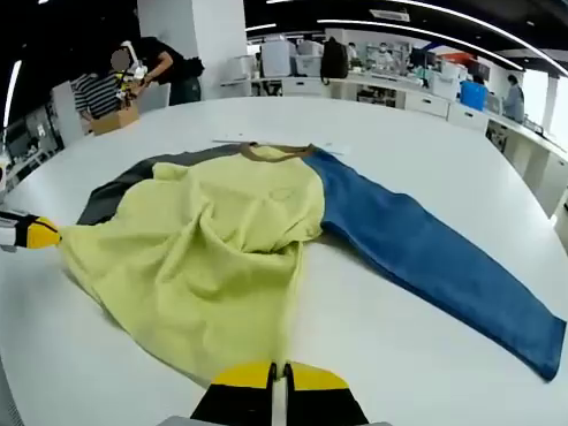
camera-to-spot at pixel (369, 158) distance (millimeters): 395
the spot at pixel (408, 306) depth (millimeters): 156
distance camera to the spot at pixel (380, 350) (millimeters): 133
